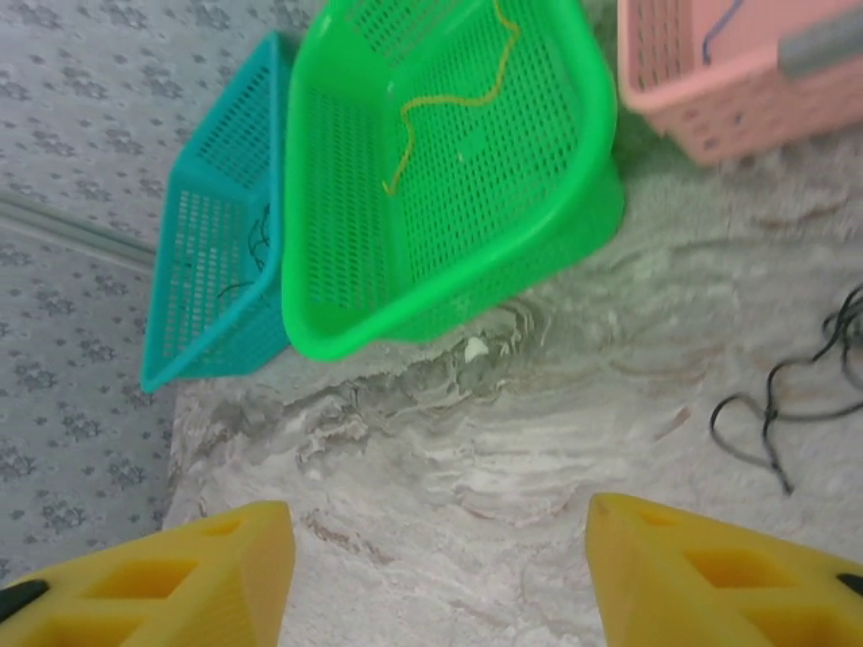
fingertip advance needed to reach the pink basket seen at (780, 81): 0.170 m
fingers to the green basket seen at (507, 196) forward along the approach axis: 0.327 m
left-right and up-down from the gripper's centerline to the pink basket seen at (780, 81): Right 0.144 m, up 0.071 m
lateral move to align with the green basket seen at (507, 196): Right 0.056 m
